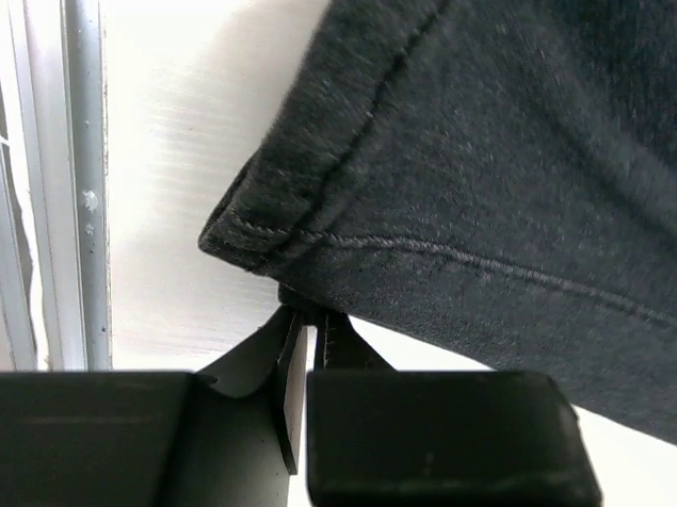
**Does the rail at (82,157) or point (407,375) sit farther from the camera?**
rail at (82,157)

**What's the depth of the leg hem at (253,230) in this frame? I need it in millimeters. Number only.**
114

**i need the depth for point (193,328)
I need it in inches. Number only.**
6.0

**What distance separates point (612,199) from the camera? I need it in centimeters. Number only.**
12.3

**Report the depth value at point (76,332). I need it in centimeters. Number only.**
15.0

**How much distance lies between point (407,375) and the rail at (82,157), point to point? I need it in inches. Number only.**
4.7

